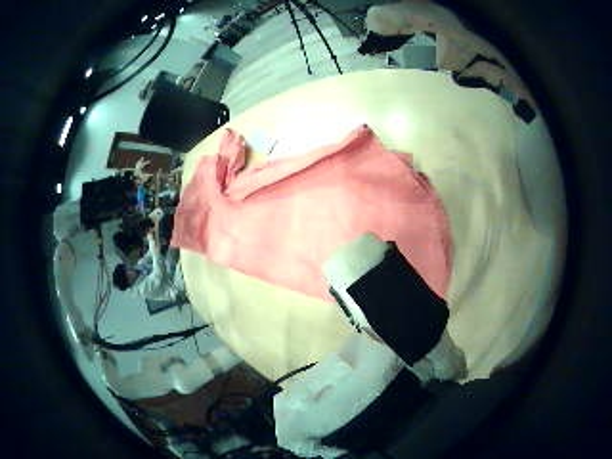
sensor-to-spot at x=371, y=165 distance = 141 millimetres
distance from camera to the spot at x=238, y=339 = 364 millimetres
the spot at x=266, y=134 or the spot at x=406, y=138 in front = The spot at x=406, y=138
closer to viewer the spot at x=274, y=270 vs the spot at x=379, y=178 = The spot at x=379, y=178
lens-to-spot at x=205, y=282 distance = 438 millimetres
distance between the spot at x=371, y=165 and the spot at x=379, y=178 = 17 millimetres
